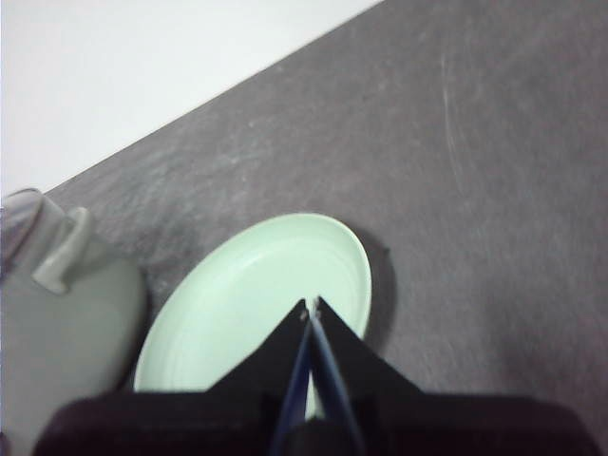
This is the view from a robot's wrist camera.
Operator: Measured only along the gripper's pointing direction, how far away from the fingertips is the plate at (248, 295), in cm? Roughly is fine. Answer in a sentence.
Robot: Along the gripper's pointing direction, the plate at (248, 295) lies ahead of the fingertips by 20 cm.
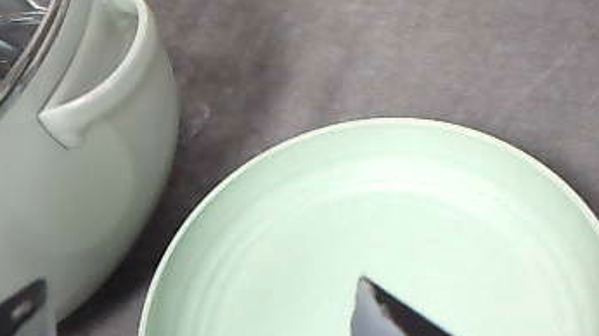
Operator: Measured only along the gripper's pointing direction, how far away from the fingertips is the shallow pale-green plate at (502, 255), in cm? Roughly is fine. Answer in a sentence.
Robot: Along the gripper's pointing direction, the shallow pale-green plate at (502, 255) lies ahead of the fingertips by 18 cm.
